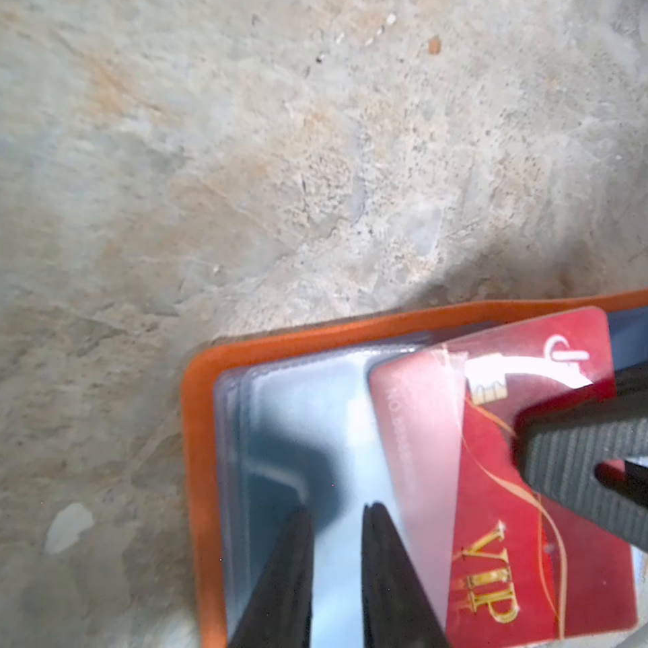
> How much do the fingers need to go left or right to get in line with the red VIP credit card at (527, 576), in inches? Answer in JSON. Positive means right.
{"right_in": 1.9}
